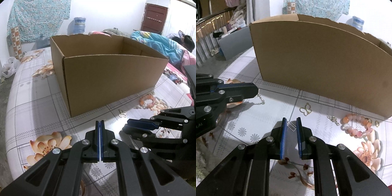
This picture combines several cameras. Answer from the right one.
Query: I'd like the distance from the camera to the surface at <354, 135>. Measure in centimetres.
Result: 11.2
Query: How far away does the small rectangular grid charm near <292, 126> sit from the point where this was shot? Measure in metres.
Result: 0.126
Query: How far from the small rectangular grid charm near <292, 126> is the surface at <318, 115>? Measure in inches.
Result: 1.7
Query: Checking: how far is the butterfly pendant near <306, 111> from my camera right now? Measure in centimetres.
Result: 13.9
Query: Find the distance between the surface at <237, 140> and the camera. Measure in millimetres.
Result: 109
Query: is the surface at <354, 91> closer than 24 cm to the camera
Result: Yes
